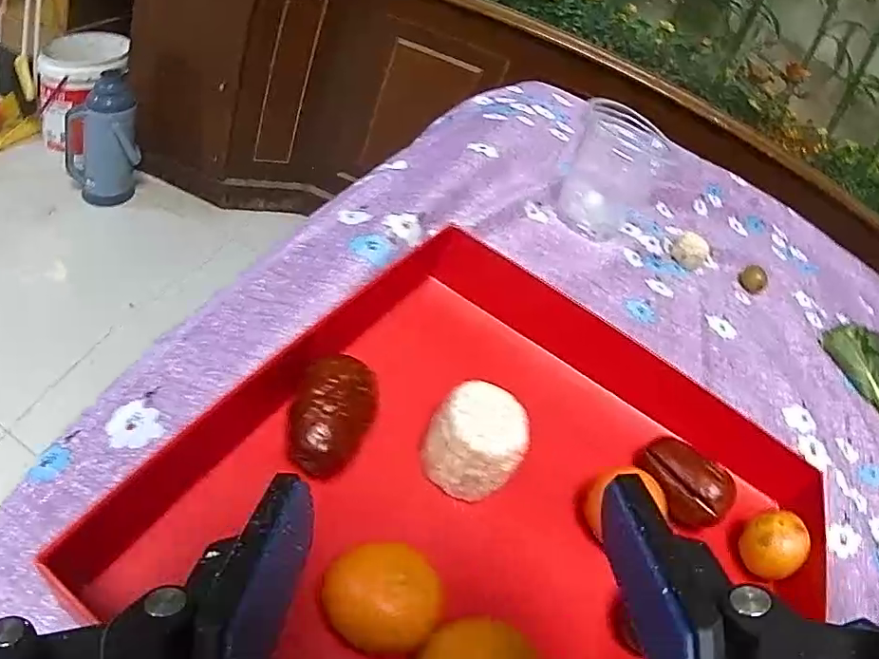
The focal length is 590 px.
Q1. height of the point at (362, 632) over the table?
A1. Its height is 0.028 m.

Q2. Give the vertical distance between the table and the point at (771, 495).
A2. It's 0.000 m up.

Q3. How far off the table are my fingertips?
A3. The drop is 0.075 m.

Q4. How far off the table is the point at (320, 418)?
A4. Its height is 0.031 m.

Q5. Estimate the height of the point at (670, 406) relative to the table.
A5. Its height is 0.016 m.

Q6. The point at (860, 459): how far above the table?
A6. Its height is 0.000 m.

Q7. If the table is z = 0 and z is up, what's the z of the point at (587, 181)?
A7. Its height is 0.035 m.

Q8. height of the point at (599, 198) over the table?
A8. Its height is 0.027 m.

